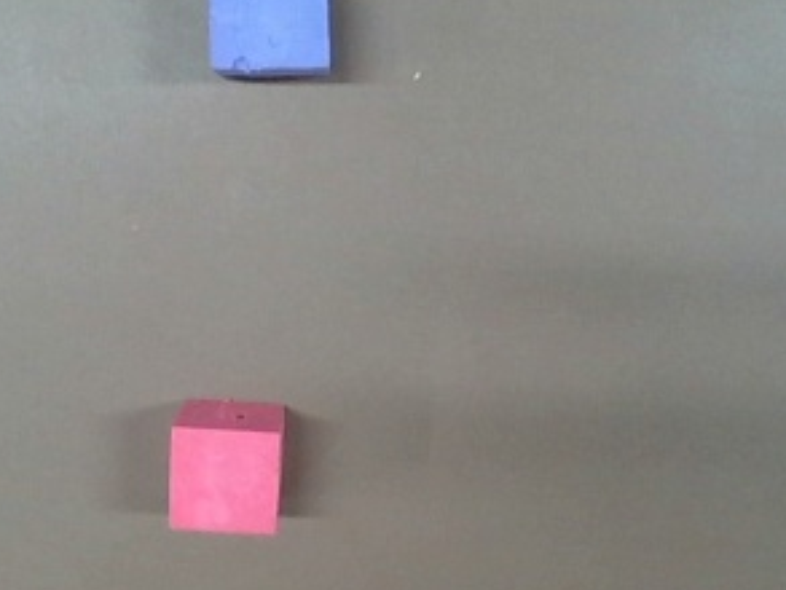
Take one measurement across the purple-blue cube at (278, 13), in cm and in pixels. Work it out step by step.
Physical span ~ 6.0 cm
Opposite edges: (210, 13), (328, 13)
Span in the image = 328 - 210 = 118 px
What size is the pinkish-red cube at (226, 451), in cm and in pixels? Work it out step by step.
Physical span ~ 7.5 cm
Opposite edges: (220, 533), (230, 402)
Span in the image = sqrt((230 - 220)**2 + (533 - 402)**2) = 131 px
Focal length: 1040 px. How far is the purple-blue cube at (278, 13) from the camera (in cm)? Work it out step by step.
Depth = focal length * physical span / span in the image = 1040 * 6.0 / 118 = 52.9 cm
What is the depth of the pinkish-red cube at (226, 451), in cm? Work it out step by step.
Depth = focal length * physical span / span in the image = 1040 * 7.5 / 131 = 59.5 cm
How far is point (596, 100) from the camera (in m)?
0.595
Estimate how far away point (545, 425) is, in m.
0.627
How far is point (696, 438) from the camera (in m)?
0.627
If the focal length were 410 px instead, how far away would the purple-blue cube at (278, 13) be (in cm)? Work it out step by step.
Depth = focal length * physical span / span in the image = 410 * 6.0 / 118 = 20.8 cm
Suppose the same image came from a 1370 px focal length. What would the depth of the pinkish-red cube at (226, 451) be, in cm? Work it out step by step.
Depth = focal length * physical span / span in the image = 1370 * 7.5 / 131 = 78.4 cm
